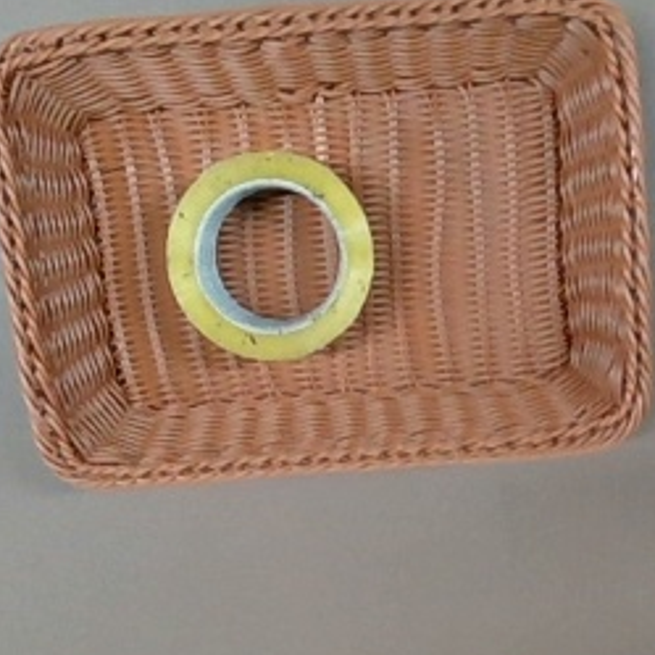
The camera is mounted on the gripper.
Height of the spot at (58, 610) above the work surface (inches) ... 0.0
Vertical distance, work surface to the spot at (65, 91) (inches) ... 1.5
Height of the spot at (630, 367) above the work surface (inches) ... 2.6
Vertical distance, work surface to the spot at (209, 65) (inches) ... 1.6
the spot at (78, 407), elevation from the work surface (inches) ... 1.7
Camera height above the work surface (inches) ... 24.6
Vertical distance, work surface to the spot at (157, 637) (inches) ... 0.0
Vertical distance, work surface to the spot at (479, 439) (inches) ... 2.3
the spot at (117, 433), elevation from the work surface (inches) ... 1.3
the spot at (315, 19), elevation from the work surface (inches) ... 2.3
